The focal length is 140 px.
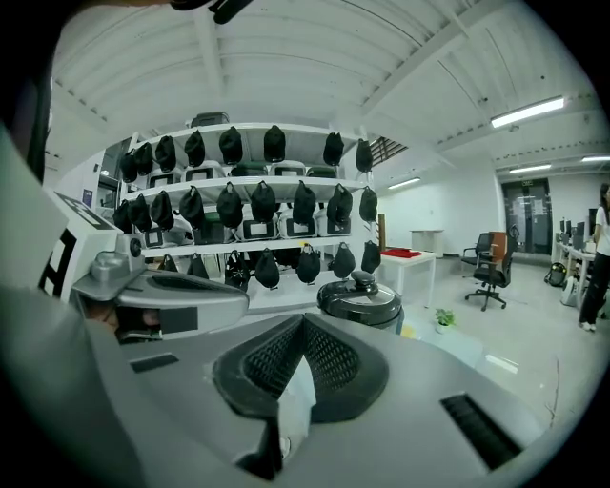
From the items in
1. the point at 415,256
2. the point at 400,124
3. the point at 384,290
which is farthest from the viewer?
the point at 400,124

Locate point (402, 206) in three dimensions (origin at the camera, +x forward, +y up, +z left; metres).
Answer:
(4.263, 1.250, -3.410)

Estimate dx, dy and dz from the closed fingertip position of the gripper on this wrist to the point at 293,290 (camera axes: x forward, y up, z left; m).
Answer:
(1.008, -0.326, 0.072)

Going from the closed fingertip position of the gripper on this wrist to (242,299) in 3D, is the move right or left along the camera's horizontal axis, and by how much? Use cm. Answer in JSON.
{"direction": "left", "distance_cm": 4.7}

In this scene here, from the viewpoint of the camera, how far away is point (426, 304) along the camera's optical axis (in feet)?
5.162

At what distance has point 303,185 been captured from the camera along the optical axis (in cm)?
89.3

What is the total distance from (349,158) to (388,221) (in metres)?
4.293

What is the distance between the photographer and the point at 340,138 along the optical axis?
89.6 centimetres

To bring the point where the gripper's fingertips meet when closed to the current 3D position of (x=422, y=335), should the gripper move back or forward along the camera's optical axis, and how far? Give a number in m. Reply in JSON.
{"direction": "forward", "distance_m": 0.312}

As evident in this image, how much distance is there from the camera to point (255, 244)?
88.0 cm

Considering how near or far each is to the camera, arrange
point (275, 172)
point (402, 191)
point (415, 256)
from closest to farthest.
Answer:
1. point (275, 172)
2. point (415, 256)
3. point (402, 191)

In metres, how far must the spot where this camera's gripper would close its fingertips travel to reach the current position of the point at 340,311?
0.300

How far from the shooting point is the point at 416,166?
3309 millimetres

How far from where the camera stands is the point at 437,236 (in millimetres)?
3045

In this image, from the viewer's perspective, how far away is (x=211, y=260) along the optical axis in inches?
128.02

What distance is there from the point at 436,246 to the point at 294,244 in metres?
4.254

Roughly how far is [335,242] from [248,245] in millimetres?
593

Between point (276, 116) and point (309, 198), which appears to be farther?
point (276, 116)

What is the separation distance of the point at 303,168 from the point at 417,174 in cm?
463.5

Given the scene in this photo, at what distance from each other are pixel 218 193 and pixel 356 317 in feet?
3.633

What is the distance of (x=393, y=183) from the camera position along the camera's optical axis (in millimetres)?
4352

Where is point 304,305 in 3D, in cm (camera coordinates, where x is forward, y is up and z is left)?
(93.7, -43.0, -1.1)

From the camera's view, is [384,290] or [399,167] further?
[399,167]

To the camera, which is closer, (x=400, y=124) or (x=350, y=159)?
(x=350, y=159)

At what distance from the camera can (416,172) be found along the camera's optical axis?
3.587 meters

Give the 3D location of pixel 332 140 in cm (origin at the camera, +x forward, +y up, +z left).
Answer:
(89.9, 73.9, -21.1)

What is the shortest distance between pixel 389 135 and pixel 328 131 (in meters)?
1.855
